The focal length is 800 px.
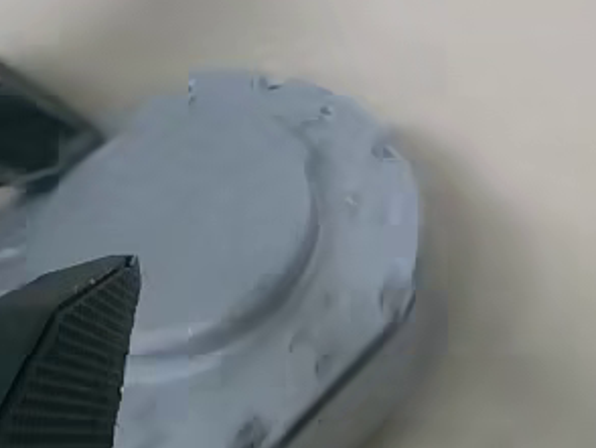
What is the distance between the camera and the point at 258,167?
15.8 cm

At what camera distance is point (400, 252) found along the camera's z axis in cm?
14.6

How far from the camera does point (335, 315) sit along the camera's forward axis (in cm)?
14.2

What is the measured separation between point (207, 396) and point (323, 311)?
0.03 m

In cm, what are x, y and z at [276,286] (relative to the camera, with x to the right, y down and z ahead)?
(-0.4, 1.1, 14.2)

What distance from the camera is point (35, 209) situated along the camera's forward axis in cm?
17.3

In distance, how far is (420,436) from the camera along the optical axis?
157 mm

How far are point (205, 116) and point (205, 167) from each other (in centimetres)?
1.5

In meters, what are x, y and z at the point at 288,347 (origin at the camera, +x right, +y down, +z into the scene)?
(-0.002, 0.021, 0.140)

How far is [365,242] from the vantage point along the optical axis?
0.15 metres

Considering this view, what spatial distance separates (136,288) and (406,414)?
7.6 centimetres

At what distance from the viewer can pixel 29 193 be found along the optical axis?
177 millimetres

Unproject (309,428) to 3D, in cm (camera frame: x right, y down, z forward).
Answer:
(0.2, 3.5, 14.0)

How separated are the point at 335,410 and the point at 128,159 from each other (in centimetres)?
6.9

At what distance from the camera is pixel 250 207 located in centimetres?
15.3

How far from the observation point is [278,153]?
159 mm
